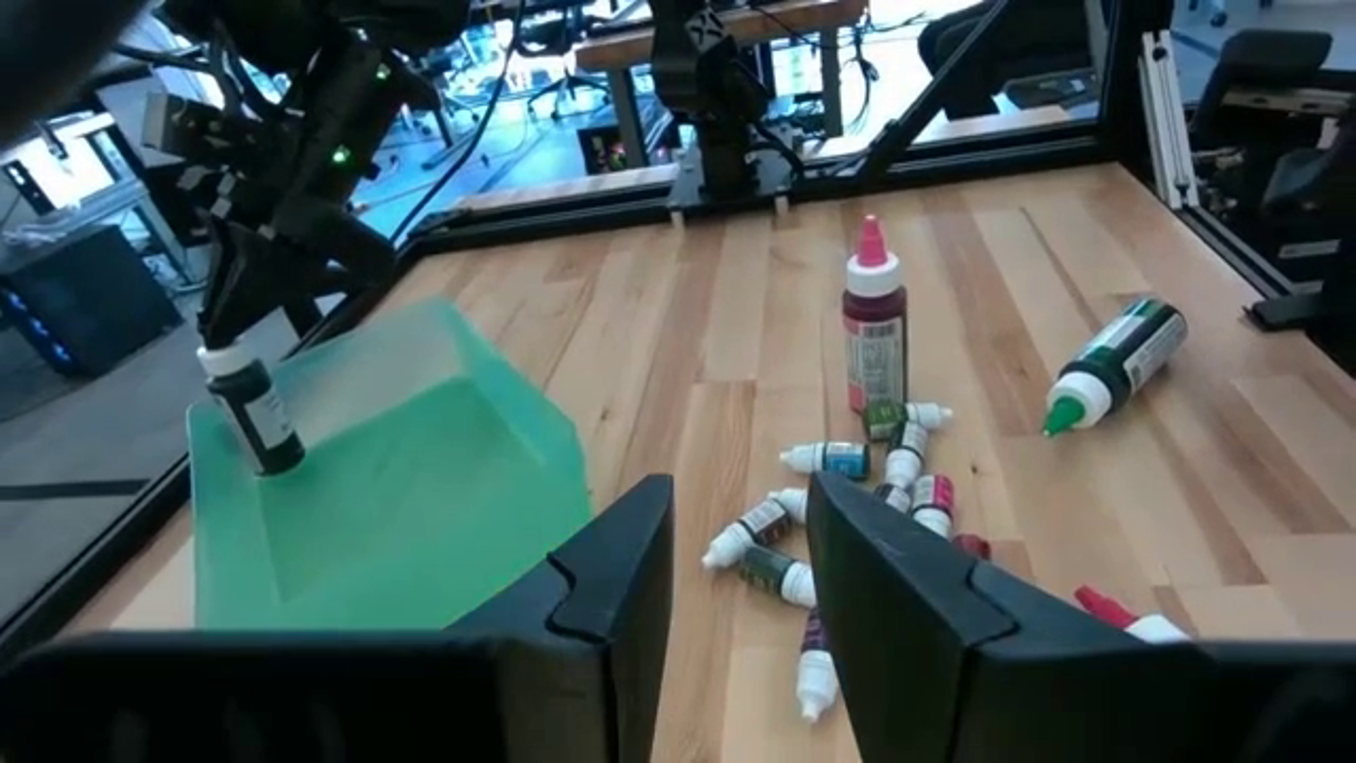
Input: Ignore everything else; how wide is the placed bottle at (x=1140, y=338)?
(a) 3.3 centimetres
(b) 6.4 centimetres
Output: (a)
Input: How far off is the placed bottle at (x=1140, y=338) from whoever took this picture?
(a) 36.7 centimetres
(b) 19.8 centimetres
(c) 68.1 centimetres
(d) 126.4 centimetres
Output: (a)
